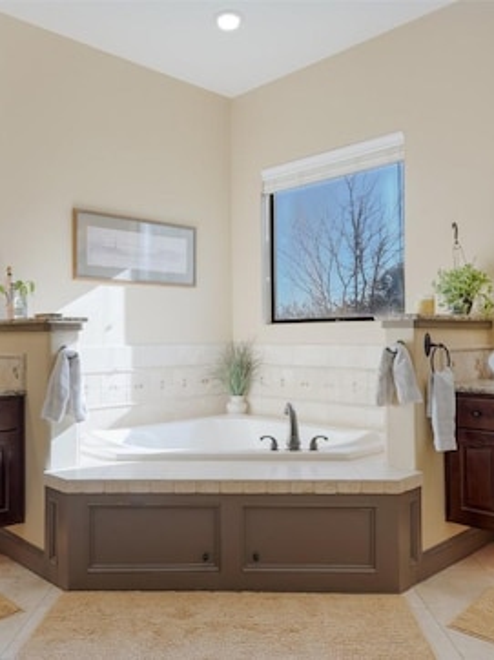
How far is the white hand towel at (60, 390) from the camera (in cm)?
296.7
